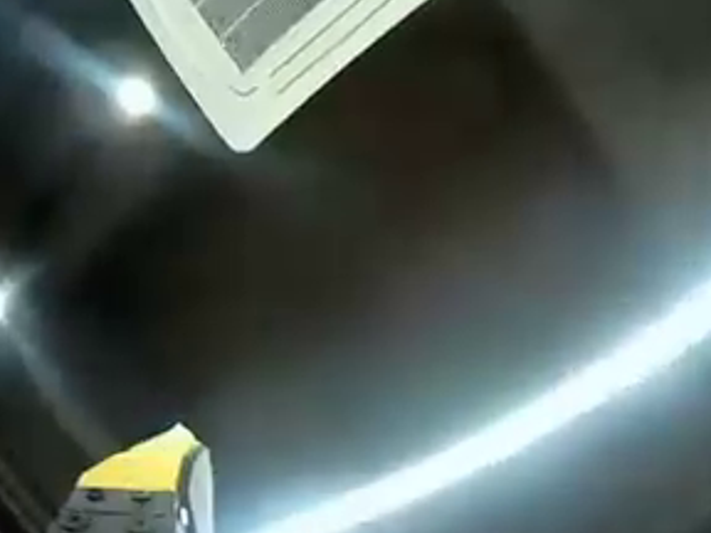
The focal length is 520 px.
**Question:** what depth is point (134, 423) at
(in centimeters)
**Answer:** Roughly 238.8 cm from the viewpoint.

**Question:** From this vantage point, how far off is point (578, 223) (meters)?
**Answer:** It's about 1.606 m away.

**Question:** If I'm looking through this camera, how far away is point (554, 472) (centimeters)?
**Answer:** It's 211.8 cm away.

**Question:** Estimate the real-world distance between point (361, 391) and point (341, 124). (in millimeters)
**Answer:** Straight line: 1009 mm.

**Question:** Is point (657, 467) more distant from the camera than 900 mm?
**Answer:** yes

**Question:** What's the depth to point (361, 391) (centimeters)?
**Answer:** I'd estimate 199.8 cm.

